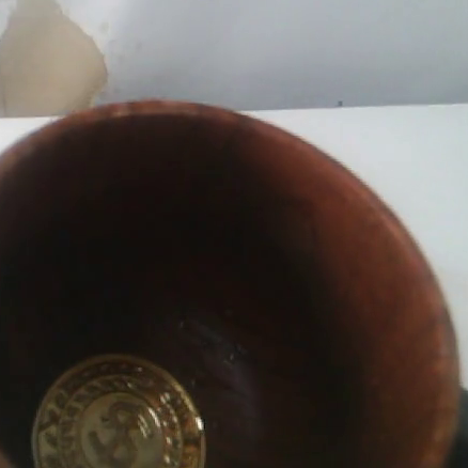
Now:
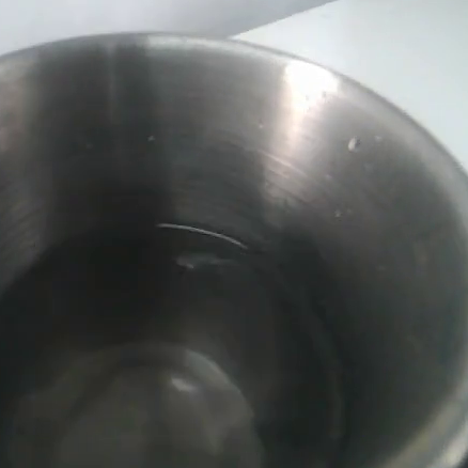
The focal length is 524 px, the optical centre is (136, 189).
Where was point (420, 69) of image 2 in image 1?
out of view
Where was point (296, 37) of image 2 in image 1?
out of view
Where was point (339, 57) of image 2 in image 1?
out of view
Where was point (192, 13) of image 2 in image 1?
out of view
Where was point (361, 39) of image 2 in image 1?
out of view
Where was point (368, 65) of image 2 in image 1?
out of view
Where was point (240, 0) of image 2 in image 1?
out of view
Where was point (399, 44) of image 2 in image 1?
out of view
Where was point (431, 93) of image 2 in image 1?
out of view
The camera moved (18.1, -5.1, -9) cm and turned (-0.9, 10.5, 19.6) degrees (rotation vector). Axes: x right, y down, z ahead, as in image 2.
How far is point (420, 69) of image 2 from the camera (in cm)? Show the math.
Same point in image 1: out of view, so can't triangulate
Depth ≈ 59.1 cm
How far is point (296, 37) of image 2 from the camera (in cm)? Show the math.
Same point in image 1: out of view, so can't triangulate
Depth ≈ 69.0 cm
